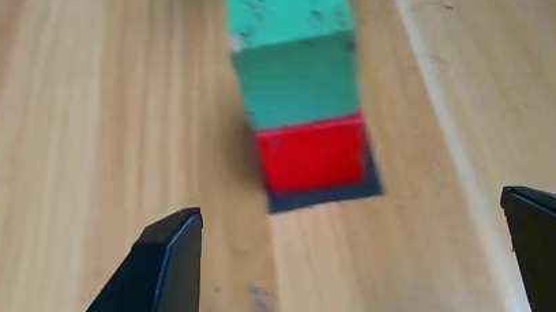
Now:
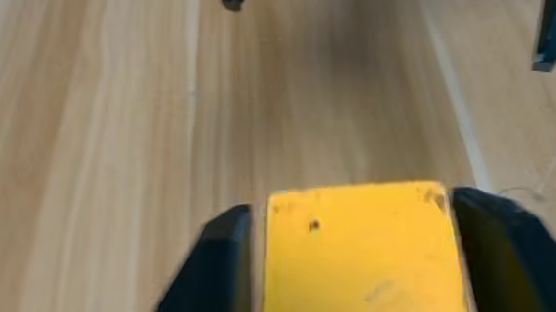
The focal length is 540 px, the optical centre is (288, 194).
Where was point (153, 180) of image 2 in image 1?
[113, 24]
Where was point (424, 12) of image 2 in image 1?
out of view
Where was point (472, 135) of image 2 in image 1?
out of view
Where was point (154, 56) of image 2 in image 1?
out of view
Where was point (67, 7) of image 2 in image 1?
out of view
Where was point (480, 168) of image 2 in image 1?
out of view
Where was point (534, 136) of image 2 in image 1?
out of view
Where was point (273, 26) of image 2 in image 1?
out of view
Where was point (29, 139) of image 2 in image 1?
out of view
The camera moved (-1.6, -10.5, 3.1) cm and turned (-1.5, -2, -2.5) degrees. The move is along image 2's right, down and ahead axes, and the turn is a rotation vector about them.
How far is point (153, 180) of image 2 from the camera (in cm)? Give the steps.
Same point in image 1: (113, 24)
Lens distortion: small
Without the rotation = (113, 24) rotated by (1.5, 2, 2.5) degrees = (140, 3)
Shift in y = 3 - 180 = -177 px
Pixels from centre = 3 - 194 = -191 px
Depth = (focal length × move down - pixels from centre × move ahead) / shift = (540 × (-10.5) - (-191) × 3.1) / (-177) = (-5670 - (-592.1)) / (-177) = -5077.9 / (-177) = 28.7 cm
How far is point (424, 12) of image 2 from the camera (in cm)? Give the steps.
Same point in image 1: out of view, so can't triangulate
Depth ≈ 32.2 cm
